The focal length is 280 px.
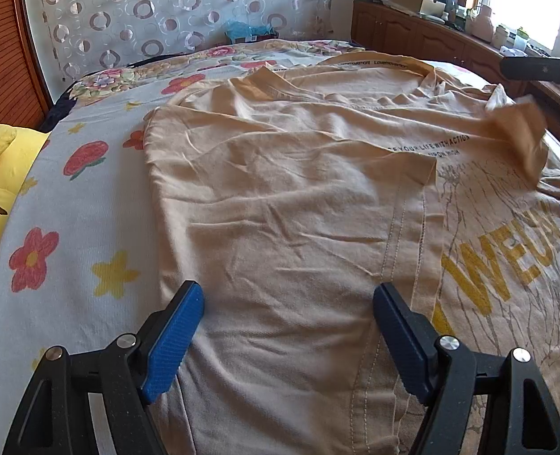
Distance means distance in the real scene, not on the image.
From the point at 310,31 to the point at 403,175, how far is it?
6.844ft

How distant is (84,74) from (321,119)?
2.07m

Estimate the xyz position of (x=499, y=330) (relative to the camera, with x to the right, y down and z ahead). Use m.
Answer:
(0.112, 0.055, 0.101)

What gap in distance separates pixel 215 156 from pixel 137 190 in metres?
0.06

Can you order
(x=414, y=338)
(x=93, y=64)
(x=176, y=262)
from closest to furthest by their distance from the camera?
1. (x=414, y=338)
2. (x=176, y=262)
3. (x=93, y=64)

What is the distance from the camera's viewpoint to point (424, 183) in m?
0.16

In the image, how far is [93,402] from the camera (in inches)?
3.36

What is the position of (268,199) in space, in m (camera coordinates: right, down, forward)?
(-0.006, -0.015, 0.145)

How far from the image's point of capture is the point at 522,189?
0.17 meters

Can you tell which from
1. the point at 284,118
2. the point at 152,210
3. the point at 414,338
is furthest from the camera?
the point at 284,118

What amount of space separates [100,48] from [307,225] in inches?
81.12

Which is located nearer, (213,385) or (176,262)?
(213,385)

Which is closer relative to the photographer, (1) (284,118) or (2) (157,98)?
(1) (284,118)

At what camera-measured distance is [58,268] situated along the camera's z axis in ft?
0.42

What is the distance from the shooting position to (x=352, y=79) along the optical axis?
26.3 cm

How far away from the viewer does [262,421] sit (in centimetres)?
8.3

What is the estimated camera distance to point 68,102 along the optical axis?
74.1 centimetres

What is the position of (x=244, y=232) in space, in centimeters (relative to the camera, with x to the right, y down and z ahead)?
(-1.7, 0.2, 13.4)

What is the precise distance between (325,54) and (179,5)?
1111mm

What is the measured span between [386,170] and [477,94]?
24.8 cm

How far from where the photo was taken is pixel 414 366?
67mm

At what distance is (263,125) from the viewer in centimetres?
18.8

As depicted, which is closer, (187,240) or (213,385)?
(213,385)
